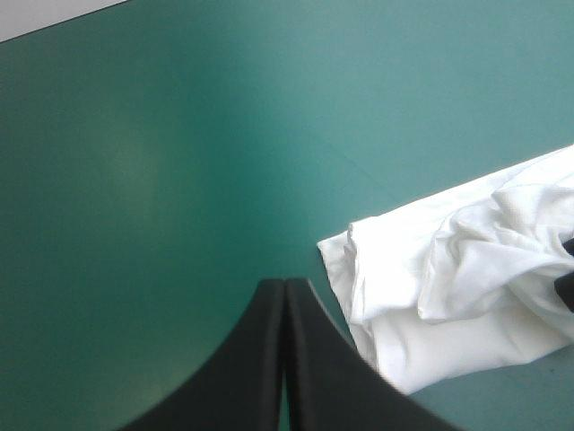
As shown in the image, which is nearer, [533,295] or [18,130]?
[533,295]

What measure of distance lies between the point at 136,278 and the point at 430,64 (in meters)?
0.322

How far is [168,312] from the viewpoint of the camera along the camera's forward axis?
373mm

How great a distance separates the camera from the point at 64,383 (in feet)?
1.209

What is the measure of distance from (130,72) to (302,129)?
186 mm

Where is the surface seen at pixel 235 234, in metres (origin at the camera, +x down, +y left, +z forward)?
(0.036, 0.042, 0.384)

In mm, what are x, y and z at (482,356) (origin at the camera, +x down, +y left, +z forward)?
(120, -146, 329)

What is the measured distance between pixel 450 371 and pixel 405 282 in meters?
0.071

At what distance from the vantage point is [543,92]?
1.248 ft

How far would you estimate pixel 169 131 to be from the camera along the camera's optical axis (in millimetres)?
421

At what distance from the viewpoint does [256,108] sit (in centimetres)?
41.5

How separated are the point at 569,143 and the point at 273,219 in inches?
9.87

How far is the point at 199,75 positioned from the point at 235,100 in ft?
0.151

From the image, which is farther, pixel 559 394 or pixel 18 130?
pixel 18 130

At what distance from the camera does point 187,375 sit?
0.356 meters

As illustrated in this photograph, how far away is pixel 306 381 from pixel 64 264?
0.383 m

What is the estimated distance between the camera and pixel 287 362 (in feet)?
0.329

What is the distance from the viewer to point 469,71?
1.296 ft

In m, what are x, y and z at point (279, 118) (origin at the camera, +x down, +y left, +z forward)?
(-0.070, 0.004, 0.409)

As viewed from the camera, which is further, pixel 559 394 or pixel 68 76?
pixel 68 76

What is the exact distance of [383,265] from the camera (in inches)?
13.37
